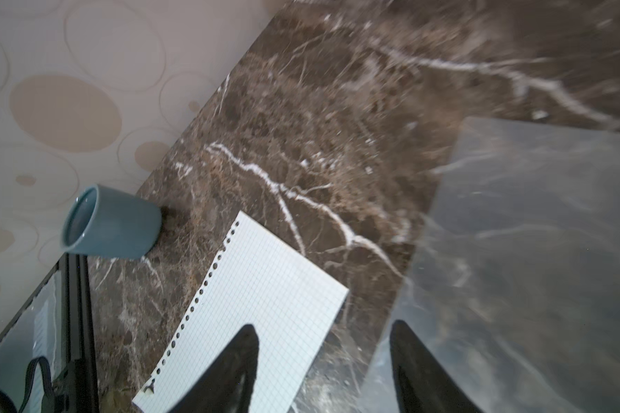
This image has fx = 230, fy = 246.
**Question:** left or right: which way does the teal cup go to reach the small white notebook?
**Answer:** Right

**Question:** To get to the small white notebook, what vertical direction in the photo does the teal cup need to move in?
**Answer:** Down

